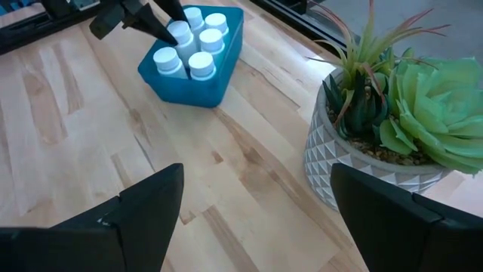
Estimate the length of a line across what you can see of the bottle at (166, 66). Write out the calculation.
Actual span: about 3.7 cm
Edges: (157, 71), (180, 60)
Span in pixels = sqrt((180 - 157)^2 + (71 - 60)^2) = 25 px
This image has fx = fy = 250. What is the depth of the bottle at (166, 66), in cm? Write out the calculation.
Distance = focal length * actual span / span in pixels = 250 * 3.7 / 25 = 37.0 cm
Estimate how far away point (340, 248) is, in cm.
26.8
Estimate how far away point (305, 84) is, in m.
0.41
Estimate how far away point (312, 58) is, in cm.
43.8
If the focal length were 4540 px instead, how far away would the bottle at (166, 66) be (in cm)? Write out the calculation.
Distance = focal length * actual span / span in pixels = 4540 * 3.7 / 25 = 671.9 cm
